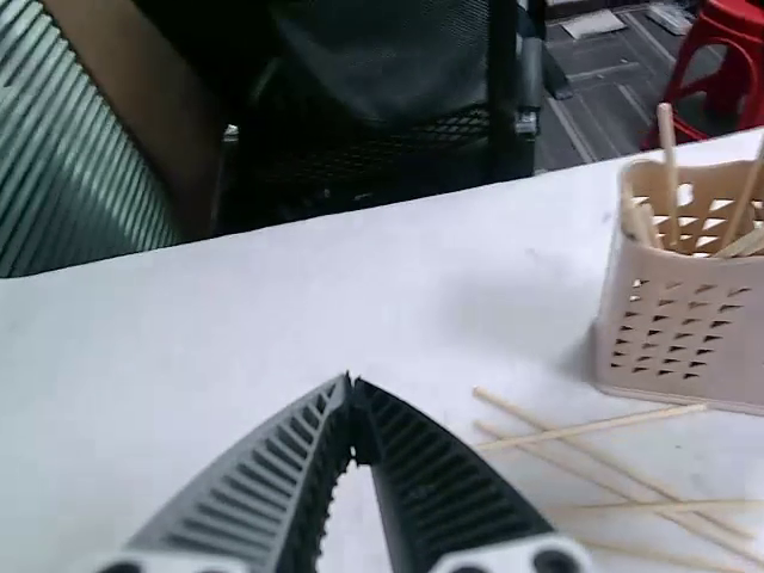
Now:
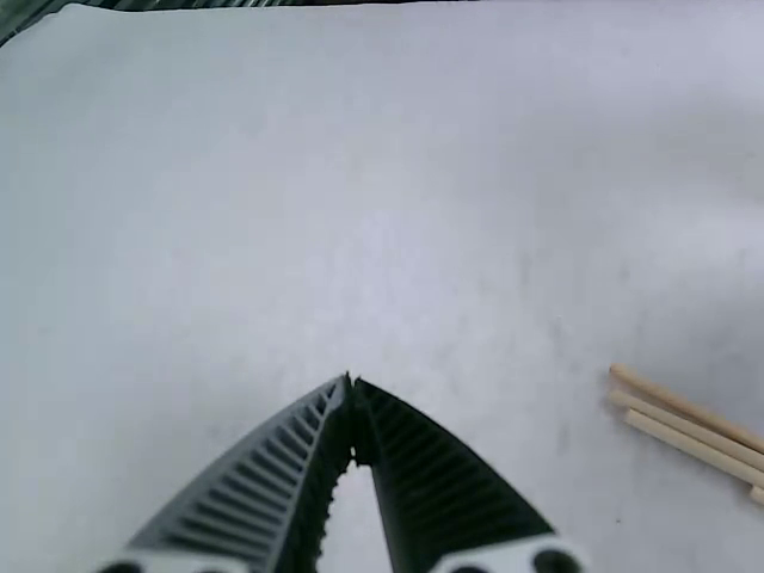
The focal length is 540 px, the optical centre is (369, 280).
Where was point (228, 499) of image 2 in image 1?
on the gripper
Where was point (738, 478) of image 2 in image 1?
hidden
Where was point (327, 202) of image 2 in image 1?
[240, 412]
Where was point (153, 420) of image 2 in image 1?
out of view
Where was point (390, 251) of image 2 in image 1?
hidden
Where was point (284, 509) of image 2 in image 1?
on the gripper
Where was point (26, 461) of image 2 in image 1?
out of view
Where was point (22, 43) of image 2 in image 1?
out of view
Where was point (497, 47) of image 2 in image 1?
[323, 257]
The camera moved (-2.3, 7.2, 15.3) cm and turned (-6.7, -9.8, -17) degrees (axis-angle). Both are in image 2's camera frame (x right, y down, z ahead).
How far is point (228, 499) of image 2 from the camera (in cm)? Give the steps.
In image 1: it moves with the camera, so can't triangulate
Depth by eye ≈ 9.1 cm
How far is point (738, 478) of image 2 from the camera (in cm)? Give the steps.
In image 1: hidden, so can't triangulate
Depth by eye ≈ 18.8 cm
